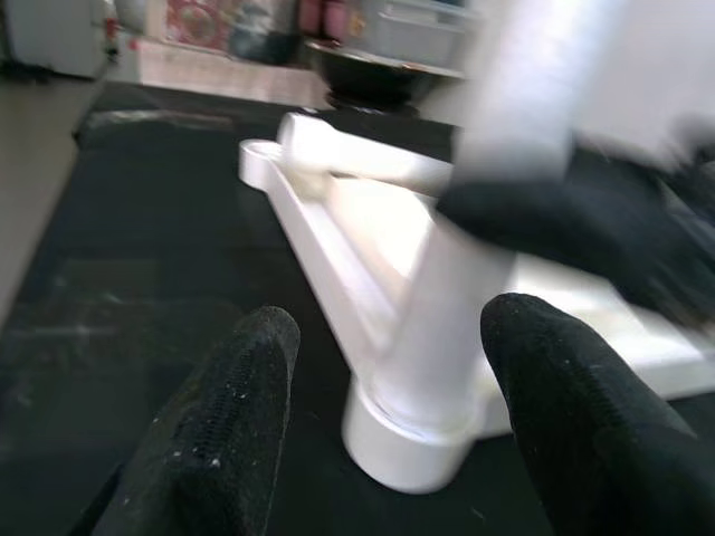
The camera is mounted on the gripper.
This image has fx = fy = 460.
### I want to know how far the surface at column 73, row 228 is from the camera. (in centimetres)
Approximately 30.5 centimeters.

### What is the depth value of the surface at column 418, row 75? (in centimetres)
Looks like 88.7 centimeters.

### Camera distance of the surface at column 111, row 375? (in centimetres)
Its depth is about 20.7 centimeters.

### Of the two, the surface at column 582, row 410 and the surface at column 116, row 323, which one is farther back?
The surface at column 116, row 323 is the farther one.

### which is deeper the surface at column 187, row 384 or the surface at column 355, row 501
The more distant is the surface at column 355, row 501.

